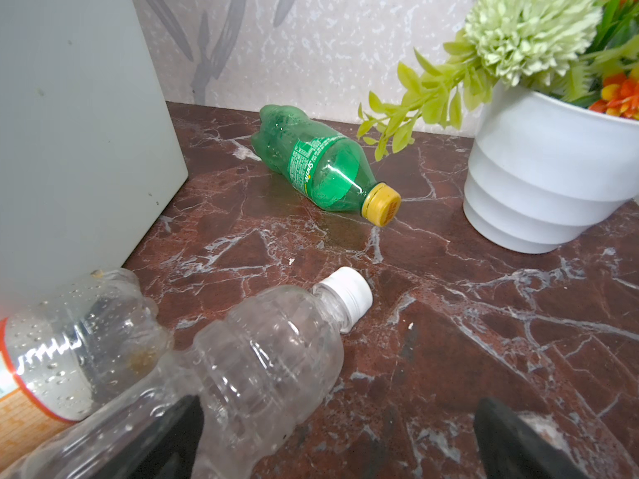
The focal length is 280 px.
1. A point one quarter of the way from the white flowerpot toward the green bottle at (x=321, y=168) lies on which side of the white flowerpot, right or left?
left
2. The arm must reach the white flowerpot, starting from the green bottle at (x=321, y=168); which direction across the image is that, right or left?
right
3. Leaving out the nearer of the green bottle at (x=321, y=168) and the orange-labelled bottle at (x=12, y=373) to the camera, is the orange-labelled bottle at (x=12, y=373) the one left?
no
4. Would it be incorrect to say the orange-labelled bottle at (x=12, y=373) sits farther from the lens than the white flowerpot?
yes
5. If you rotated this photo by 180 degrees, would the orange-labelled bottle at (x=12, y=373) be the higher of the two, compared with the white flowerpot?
yes
